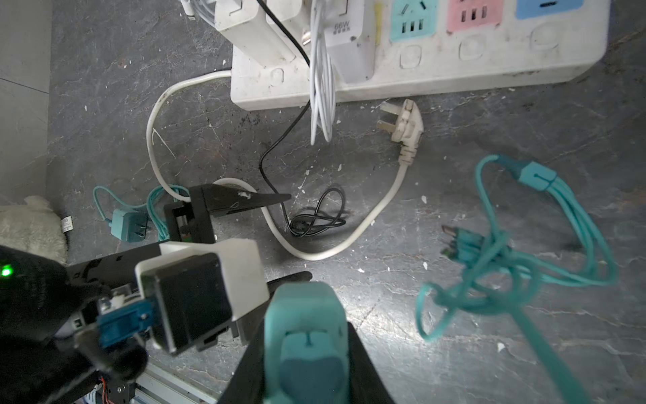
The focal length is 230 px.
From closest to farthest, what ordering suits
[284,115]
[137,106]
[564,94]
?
[564,94] → [284,115] → [137,106]

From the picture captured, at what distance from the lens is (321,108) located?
0.17 m

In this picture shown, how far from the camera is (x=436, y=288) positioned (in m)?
0.20

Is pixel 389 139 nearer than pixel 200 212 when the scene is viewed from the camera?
No

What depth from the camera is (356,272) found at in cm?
23.1

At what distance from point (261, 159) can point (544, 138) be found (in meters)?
0.26

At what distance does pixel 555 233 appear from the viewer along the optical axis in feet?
0.57

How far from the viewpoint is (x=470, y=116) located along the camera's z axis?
194mm

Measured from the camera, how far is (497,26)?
164 mm

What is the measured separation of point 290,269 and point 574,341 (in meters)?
0.24

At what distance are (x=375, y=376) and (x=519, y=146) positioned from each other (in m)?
0.21

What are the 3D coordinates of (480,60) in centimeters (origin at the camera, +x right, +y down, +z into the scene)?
(12.7, -9.8, 16.8)

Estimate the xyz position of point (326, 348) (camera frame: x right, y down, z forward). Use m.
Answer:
(0.004, 0.039, 0.064)

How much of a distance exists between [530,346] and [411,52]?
0.24 meters

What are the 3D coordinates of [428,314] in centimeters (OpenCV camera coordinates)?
(10.7, 9.6, 20.6)

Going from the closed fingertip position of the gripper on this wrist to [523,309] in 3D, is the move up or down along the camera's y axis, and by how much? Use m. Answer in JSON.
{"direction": "down", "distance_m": 0.029}

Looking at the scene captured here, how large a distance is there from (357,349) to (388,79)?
19.0 cm

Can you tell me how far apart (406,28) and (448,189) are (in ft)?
0.43

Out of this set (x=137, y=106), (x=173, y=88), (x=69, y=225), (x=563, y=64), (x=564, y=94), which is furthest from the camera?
(x=69, y=225)

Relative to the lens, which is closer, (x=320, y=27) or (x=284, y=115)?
(x=320, y=27)

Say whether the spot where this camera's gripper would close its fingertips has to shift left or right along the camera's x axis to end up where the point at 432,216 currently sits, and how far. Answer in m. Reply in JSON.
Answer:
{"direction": "right", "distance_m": 0.110}

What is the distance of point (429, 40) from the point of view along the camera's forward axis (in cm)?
18.0

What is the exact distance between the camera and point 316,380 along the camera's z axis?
62mm

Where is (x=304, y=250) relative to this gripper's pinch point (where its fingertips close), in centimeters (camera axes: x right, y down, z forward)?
(-0.8, -0.1, 15.7)

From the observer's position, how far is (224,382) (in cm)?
29.6

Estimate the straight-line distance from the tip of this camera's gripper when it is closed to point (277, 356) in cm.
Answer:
3.2

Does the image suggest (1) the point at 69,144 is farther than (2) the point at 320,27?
Yes
